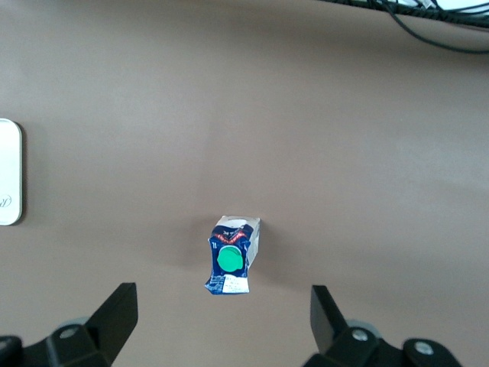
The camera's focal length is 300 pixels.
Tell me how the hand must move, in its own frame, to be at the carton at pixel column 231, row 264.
left: 0.6 cm; down: 7.1 cm; forward: 22.0 cm

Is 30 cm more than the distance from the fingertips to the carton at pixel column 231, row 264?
yes

